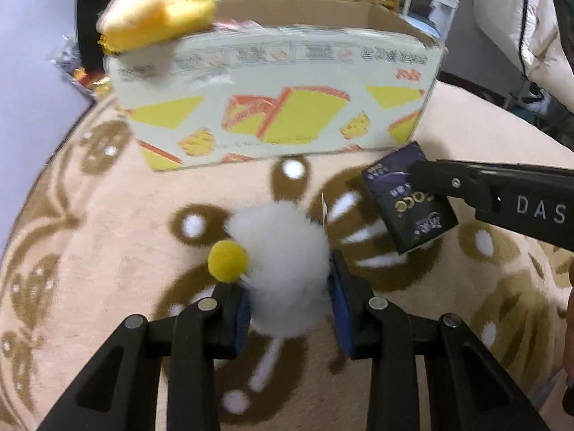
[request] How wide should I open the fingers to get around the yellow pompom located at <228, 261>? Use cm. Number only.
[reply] 1.6
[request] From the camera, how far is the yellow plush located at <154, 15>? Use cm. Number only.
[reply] 8.4
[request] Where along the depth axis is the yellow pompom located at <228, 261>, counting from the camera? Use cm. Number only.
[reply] 8.7
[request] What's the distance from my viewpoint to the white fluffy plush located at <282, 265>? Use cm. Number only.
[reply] 9.0
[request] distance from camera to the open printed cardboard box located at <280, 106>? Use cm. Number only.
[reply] 16.8
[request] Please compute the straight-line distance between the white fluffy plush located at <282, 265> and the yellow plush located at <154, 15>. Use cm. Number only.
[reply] 12.9
